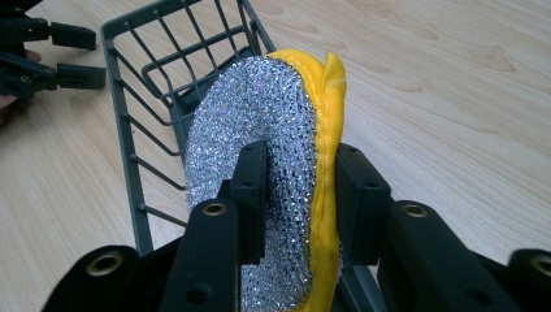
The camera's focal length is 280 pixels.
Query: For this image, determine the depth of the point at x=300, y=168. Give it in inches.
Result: 3.5 inches
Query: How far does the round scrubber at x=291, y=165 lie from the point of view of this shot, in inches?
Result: 3.6 inches
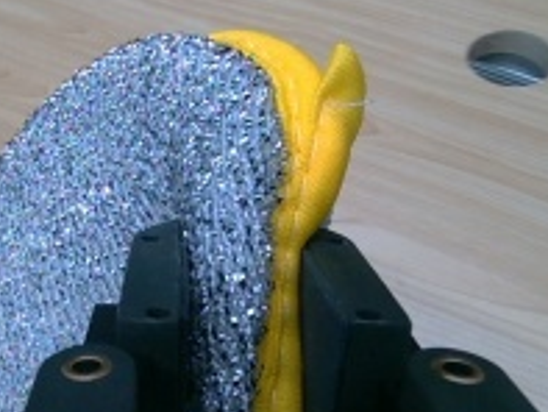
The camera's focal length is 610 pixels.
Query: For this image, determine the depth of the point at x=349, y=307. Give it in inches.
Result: 3.1 inches
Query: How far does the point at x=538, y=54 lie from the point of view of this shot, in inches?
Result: 15.8 inches
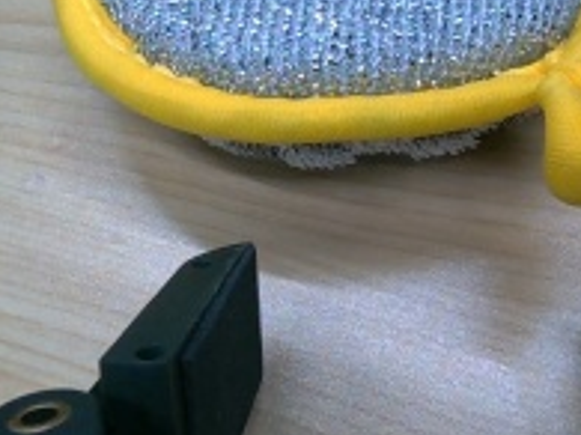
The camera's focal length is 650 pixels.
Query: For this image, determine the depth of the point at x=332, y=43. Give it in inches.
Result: 4.2 inches
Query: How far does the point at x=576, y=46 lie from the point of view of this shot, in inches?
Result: 4.1 inches
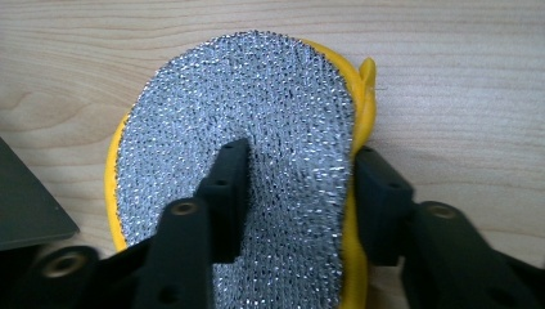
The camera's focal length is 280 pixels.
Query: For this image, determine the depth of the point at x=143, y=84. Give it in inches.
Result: 5.9 inches
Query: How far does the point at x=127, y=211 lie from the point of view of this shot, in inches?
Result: 4.3 inches
